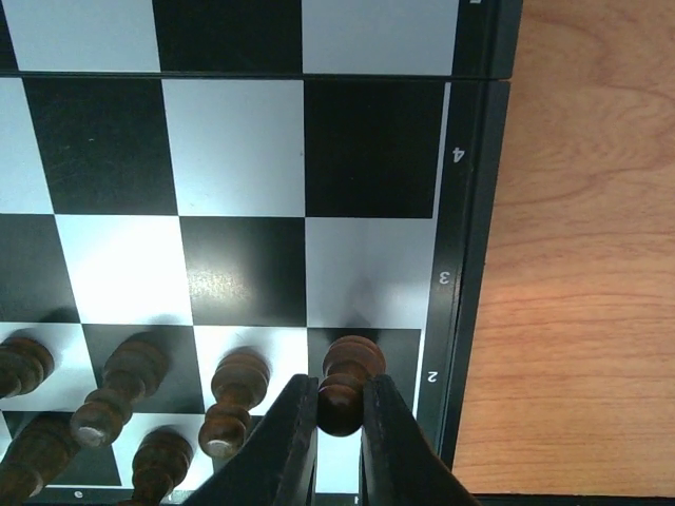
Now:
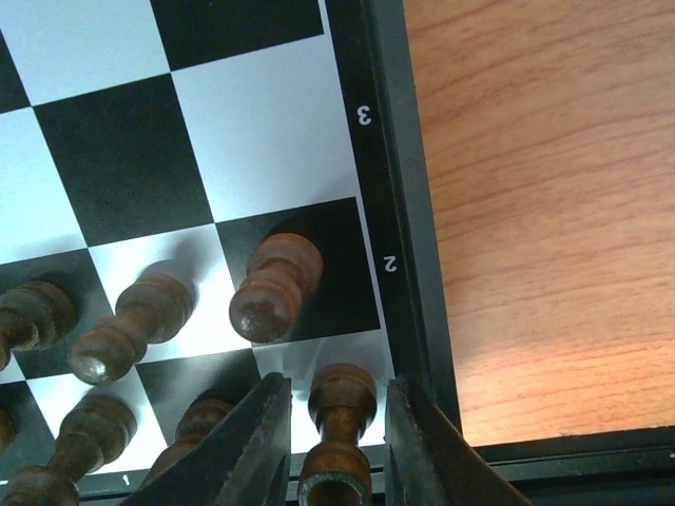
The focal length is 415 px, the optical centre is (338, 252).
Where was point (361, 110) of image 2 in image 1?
[443, 274]
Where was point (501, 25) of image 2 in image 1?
[547, 215]
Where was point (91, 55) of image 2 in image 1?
[242, 190]
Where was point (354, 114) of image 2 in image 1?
[438, 275]
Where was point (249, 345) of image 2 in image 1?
hidden
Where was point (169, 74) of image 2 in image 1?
[303, 218]
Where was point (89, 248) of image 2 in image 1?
[194, 326]
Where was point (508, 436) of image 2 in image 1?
[473, 489]
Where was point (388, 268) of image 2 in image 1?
[430, 379]
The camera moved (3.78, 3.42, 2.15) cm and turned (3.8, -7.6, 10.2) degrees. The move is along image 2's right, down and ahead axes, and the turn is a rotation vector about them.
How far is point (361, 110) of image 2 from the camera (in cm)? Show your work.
In image 1: (443, 274)
Lens distortion: small
Without the rotation = (443, 274) rotated by (-3.8, 7.6, -10.2) degrees = (509, 278)
Shift in y = 278 - 110 = 168 px
Pixels from centre = 278 - 252 = 26 px
Depth = (focal length · move down - pixels from centre · move ahead) / shift = (415 · 3.42 - 26 · 2.15) / 168 = (1419.3 - 55.9) / 168 = 1363.4 / 168 = 8.1 cm
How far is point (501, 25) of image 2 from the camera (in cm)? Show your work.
In image 1: (547, 215)
Lens distortion: small
Without the rotation = (547, 215) rotated by (-3.8, 7.6, -10.2) degrees = (611, 197)
Shift in y = 197 - 25 = 172 px
Pixels from centre = 197 - 252 = -55 px
Depth = (focal length · move down - pixels from centre · move ahead) / shift = (415 · 3.42 - (-55) · 2.15) / 172 = (1419.3 - (-118.25)) / 172 = 1537.55 / 172 = 8.9 cm
